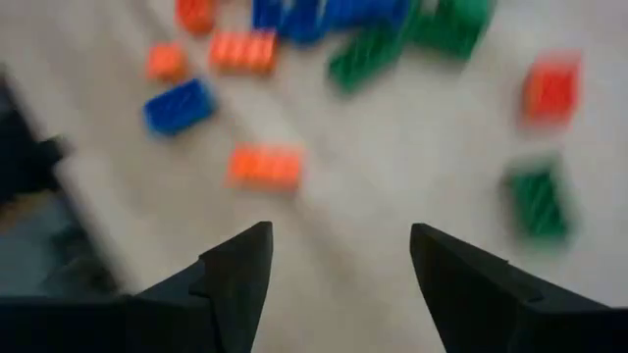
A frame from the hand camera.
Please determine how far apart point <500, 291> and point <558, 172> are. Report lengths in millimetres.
258 mm
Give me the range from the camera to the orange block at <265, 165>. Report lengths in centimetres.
28.1 cm
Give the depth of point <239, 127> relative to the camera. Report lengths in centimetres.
31.2 cm
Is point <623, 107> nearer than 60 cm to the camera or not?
yes
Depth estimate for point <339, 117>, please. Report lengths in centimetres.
29.8 cm
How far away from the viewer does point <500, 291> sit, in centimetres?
6.3 cm
